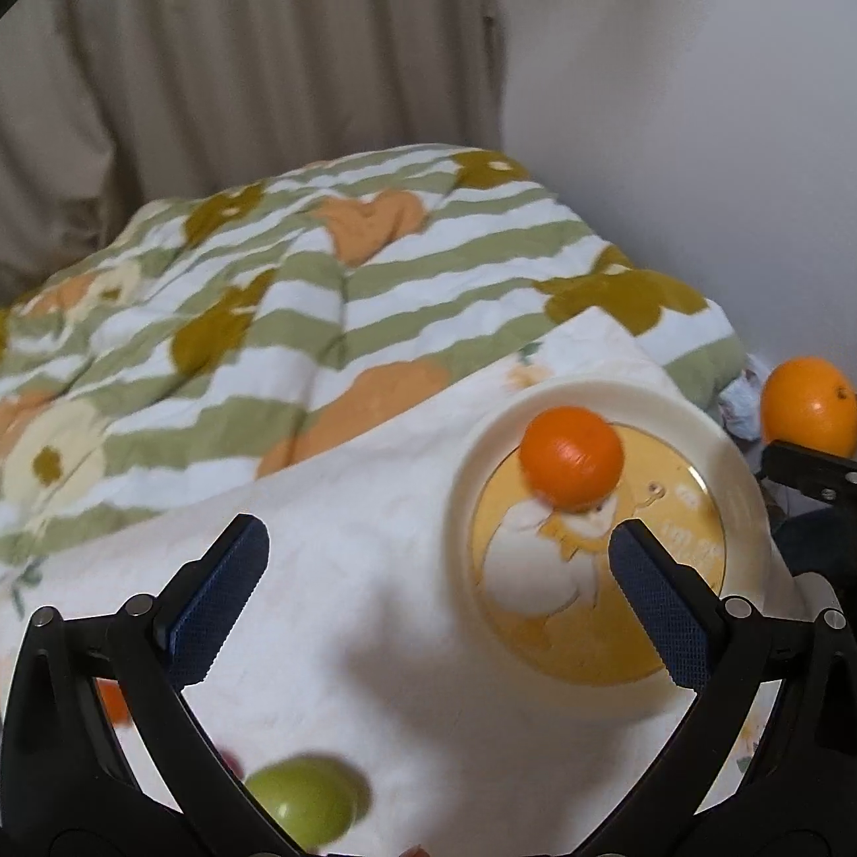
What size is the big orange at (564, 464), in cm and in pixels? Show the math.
Real size ≈ 5.3 cm
Edges: (541, 498), (599, 416)
Size in pixels = √((599 − 541)² + (498 − 416)²) = 100 px
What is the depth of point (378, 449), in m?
0.268
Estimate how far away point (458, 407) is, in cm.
28.5
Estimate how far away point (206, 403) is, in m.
0.440
